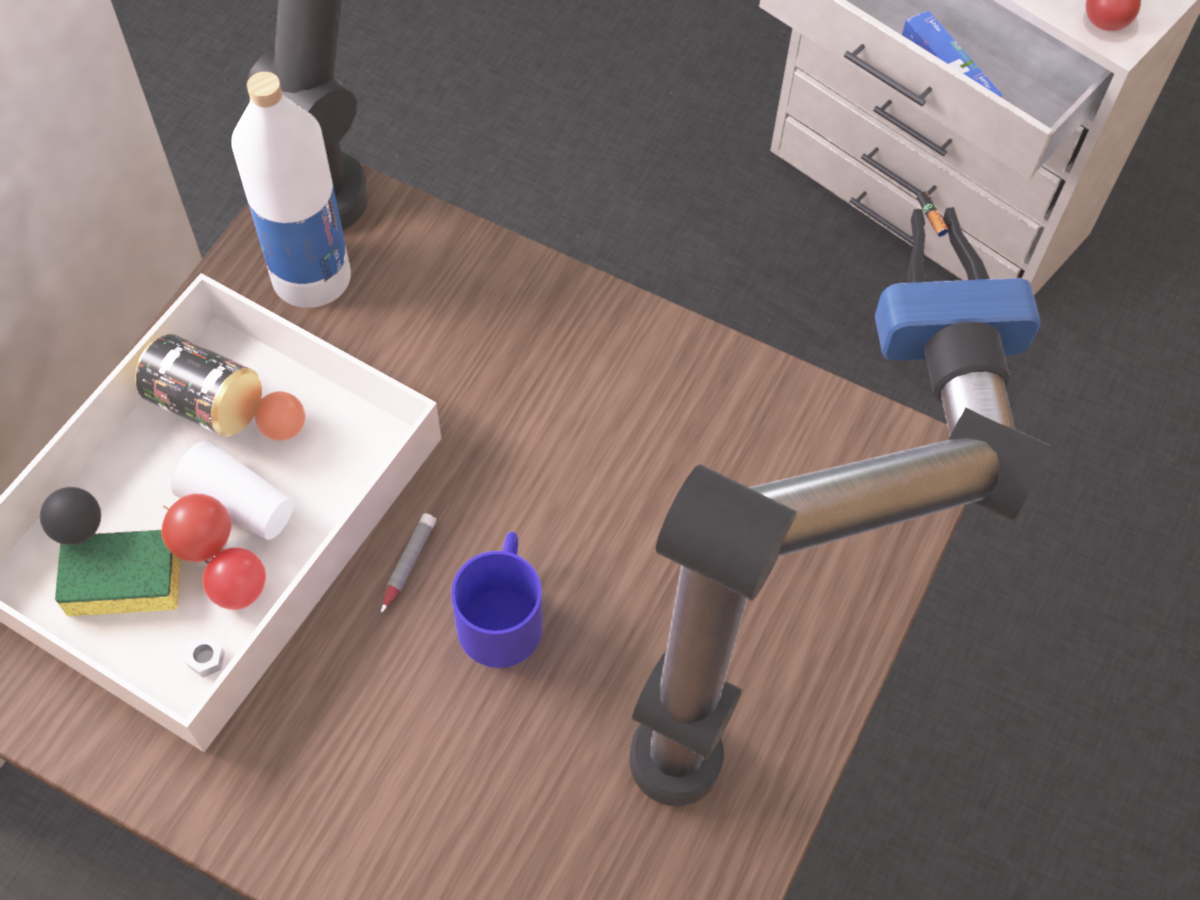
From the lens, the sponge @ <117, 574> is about 1.5 metres away.
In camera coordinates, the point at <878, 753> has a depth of 2.4 metres.
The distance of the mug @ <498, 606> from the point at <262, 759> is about 0.3 metres.
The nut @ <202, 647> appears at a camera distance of 1.5 metres.
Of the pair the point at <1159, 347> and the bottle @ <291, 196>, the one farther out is the point at <1159, 347>.
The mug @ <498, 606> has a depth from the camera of 1.5 metres.
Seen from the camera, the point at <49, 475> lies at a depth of 1.5 metres.
